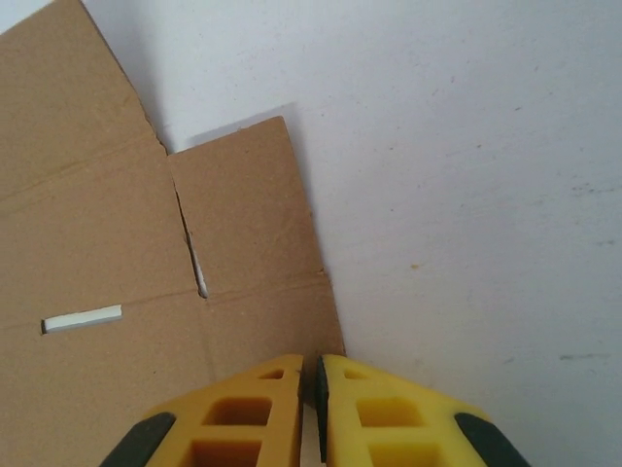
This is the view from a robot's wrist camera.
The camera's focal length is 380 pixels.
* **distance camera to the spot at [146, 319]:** 0.108 meters
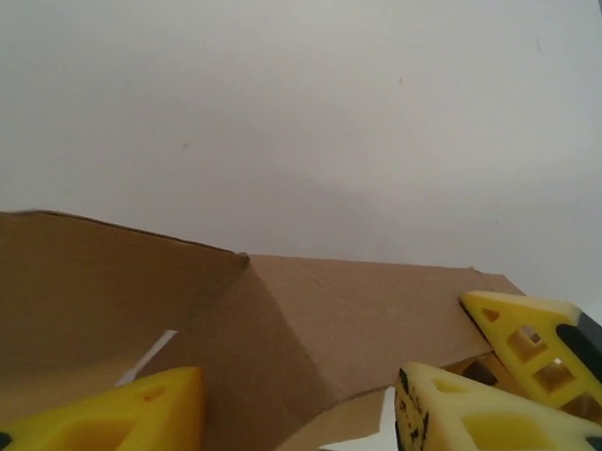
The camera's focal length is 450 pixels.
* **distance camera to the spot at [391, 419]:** 0.289 meters
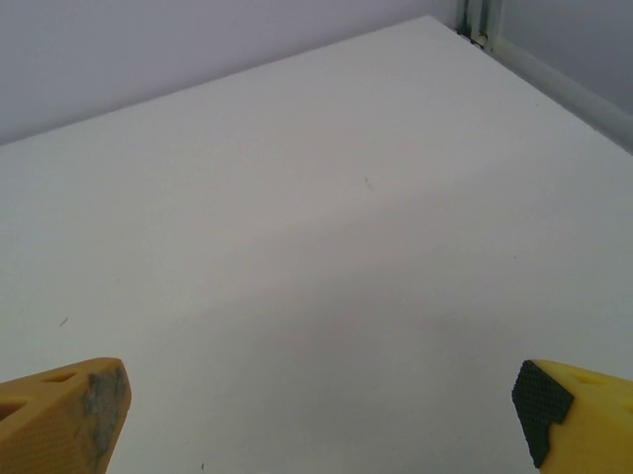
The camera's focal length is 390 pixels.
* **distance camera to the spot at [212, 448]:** 0.166 meters
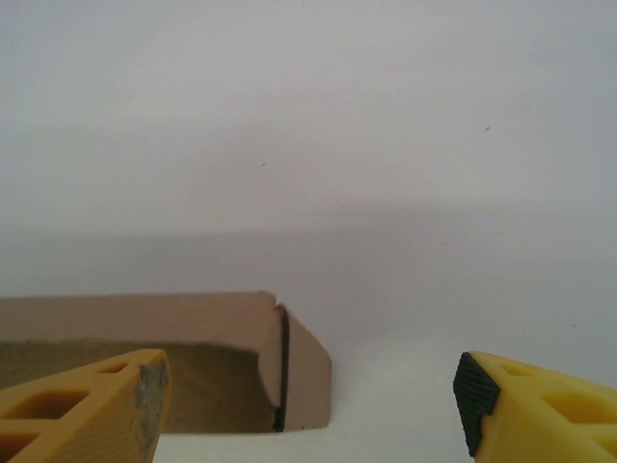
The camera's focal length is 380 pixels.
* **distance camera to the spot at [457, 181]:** 0.266 meters
